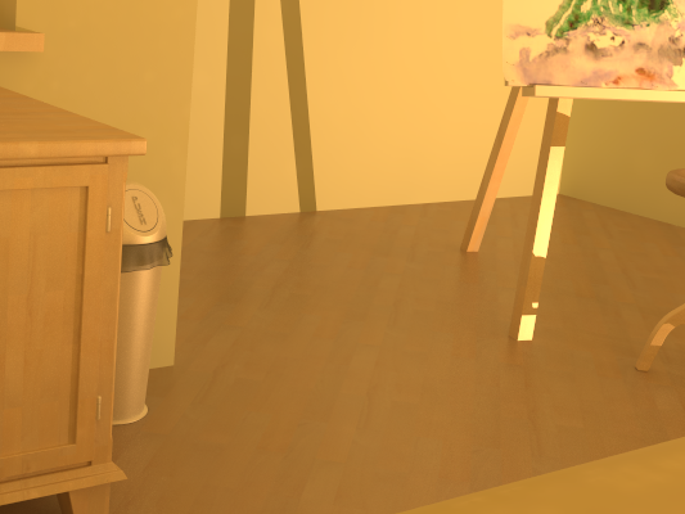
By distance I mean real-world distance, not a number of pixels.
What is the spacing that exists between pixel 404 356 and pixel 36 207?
1529mm

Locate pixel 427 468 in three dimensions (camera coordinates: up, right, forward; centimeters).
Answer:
(-45, 18, 248)

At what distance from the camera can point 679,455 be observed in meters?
1.58

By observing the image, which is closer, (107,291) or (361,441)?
(107,291)

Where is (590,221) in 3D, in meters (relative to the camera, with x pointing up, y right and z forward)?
(0.16, 1.10, 5.19)

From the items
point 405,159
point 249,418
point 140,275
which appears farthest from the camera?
point 405,159

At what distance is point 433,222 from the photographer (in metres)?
4.86

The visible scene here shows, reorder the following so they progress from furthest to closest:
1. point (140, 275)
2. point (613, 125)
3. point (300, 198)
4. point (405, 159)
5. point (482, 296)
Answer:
point (613, 125) > point (405, 159) > point (300, 198) > point (482, 296) > point (140, 275)

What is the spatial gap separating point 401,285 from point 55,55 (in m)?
1.69

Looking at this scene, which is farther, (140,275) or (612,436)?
(612,436)

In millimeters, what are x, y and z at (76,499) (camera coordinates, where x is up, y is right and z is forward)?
(-429, -472, 2027)

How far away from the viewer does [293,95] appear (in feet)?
15.3

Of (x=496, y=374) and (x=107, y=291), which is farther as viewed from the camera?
(x=496, y=374)

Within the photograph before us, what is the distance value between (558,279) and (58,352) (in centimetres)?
254

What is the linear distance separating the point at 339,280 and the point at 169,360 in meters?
1.05

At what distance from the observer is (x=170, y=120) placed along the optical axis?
2.73 meters

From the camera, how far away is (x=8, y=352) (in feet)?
6.13

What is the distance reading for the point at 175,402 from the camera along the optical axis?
2.68m

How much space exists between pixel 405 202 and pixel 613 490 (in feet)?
12.3

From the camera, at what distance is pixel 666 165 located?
5.29 m

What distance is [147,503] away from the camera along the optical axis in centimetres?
219

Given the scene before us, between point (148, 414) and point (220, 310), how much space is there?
2.73 ft

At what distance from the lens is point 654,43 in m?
3.45
